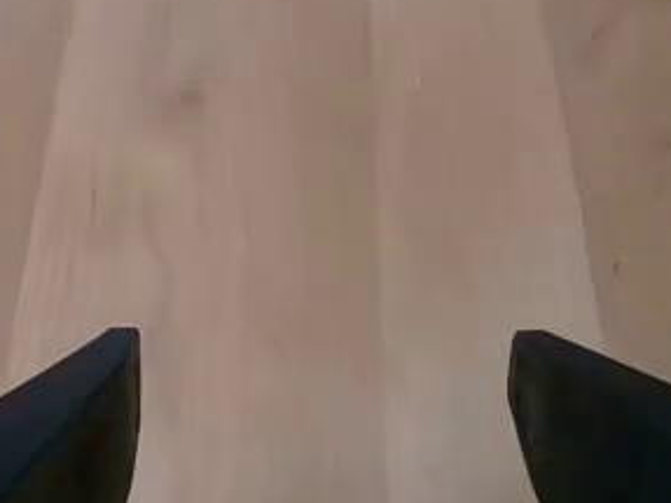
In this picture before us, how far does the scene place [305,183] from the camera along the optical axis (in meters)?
0.194

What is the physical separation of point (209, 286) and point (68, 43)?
99mm

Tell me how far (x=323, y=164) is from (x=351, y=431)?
2.69 inches

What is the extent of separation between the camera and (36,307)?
7.45 inches

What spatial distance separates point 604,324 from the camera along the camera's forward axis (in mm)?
168

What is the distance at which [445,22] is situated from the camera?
210 millimetres

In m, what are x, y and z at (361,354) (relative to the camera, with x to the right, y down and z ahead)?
(0.005, 0.023, 0.173)

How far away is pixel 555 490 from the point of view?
0.097 meters

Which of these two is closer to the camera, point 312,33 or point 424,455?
point 424,455

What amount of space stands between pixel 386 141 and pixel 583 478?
12.0 cm

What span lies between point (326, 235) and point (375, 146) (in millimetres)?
27

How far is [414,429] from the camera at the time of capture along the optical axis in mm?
164

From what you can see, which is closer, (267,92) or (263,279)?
(263,279)

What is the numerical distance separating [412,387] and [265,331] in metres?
0.036

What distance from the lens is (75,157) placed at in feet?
0.683

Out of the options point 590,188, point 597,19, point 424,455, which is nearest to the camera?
point 424,455

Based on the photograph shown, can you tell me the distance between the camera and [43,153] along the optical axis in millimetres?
211

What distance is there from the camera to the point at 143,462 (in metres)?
0.168

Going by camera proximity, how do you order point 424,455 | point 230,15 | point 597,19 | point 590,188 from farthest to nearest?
1. point 230,15
2. point 597,19
3. point 590,188
4. point 424,455

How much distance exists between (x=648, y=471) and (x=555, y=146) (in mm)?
122

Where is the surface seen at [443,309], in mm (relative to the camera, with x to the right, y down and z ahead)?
(24, 13, 174)

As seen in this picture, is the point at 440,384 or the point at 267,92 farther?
the point at 267,92

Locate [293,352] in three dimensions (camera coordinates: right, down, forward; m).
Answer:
(-0.010, 0.023, 0.175)
